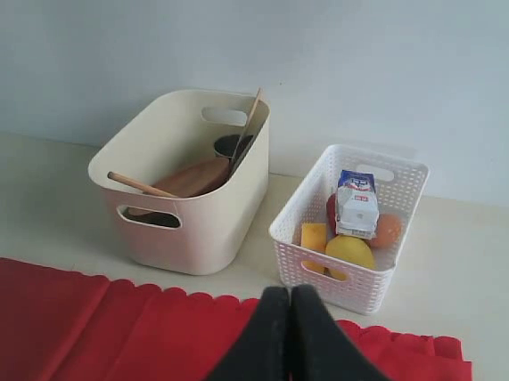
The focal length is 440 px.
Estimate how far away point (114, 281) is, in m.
0.567
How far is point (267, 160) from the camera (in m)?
0.648
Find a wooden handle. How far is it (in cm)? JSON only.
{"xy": [155, 191], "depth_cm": 46.6}
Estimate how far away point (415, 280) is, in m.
0.561
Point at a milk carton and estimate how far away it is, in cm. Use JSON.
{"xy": [357, 206], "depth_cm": 53.0}
